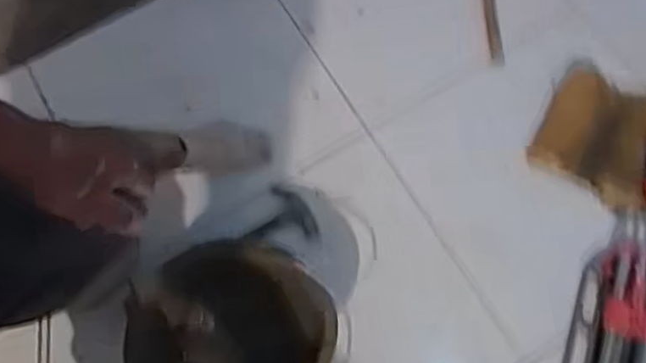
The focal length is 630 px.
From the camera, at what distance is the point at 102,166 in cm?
49.5

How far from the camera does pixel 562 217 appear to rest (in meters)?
1.117

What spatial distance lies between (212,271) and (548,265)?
579mm

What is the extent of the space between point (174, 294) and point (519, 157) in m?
0.647

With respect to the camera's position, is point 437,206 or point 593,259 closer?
point 593,259

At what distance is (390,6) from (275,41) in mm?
255

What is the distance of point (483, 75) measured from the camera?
1235 mm

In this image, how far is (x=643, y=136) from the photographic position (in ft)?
3.522

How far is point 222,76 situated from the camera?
1305mm

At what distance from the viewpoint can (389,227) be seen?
3.864ft

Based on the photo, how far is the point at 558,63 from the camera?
121.1 cm

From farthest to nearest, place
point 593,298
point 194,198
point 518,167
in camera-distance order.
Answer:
point 194,198 → point 518,167 → point 593,298

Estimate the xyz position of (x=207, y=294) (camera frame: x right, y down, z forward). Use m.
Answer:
(-0.174, 0.172, 1.014)

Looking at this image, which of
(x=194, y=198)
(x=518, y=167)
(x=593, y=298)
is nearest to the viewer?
(x=593, y=298)

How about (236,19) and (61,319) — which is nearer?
(61,319)

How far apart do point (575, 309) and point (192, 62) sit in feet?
2.866

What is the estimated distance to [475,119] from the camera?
1.208 metres

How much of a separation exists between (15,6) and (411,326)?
1.025m

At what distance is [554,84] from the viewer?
3.918 ft

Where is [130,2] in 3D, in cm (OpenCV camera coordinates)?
(-40.6, -38.3, 137.9)

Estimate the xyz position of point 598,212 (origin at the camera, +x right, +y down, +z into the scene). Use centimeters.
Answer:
(49.5, 5.6, 109.6)

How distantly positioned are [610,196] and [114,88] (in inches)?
38.00

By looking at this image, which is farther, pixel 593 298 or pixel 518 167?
pixel 518 167
